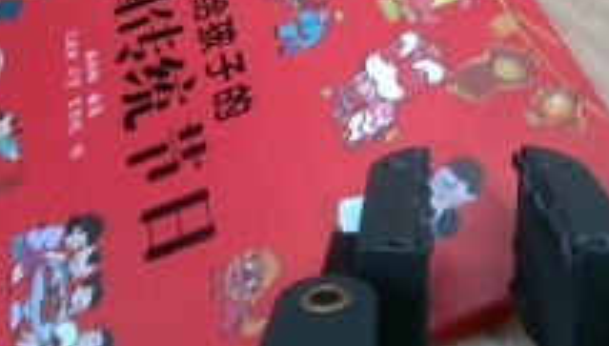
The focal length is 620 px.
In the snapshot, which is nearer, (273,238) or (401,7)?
(273,238)

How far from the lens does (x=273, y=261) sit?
0.124 meters

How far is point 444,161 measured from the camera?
123mm

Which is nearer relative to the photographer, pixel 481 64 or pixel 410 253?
pixel 410 253

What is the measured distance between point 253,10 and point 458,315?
9.5cm

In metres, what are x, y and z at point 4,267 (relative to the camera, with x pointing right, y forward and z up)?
(-0.061, 0.144, -0.020)

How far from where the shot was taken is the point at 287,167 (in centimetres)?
13.4

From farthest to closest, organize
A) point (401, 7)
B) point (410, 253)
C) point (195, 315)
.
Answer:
point (401, 7), point (195, 315), point (410, 253)

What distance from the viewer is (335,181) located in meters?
0.129

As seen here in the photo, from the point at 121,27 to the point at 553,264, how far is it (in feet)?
0.440

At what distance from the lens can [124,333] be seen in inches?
5.00

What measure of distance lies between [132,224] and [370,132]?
0.053 m

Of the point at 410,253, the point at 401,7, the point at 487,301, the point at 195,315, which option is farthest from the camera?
the point at 401,7

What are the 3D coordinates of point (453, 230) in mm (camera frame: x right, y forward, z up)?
(28, 116, -11)

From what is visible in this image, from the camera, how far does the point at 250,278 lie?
12.4cm

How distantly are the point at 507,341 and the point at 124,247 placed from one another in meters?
0.079

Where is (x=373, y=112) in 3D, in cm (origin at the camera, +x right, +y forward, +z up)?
(1.5, 13.4, 1.3)

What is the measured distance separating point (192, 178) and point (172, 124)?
17 millimetres

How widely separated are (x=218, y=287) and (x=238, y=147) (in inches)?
1.24

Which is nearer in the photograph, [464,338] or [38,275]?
[464,338]

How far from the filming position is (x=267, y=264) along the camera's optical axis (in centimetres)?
12.5

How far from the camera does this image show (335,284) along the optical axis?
68 millimetres

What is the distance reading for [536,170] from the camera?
0.086 metres
